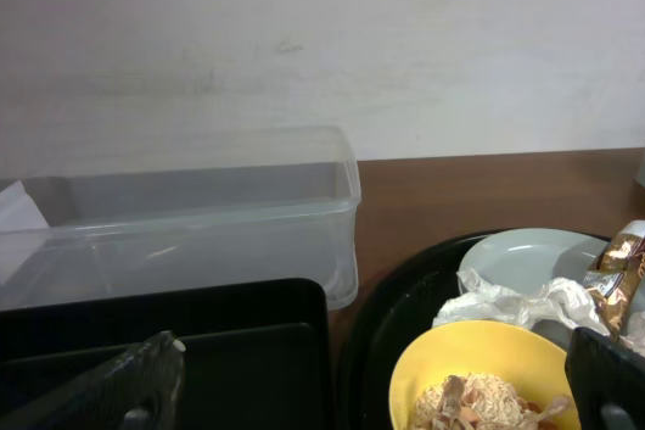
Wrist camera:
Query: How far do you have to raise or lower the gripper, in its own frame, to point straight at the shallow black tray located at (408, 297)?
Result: 15.1 cm down
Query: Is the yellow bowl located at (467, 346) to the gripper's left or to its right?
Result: right
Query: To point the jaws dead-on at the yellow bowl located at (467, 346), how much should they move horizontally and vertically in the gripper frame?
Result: 5.9 cm right / 12.0 cm down
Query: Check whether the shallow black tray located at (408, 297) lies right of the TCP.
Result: yes
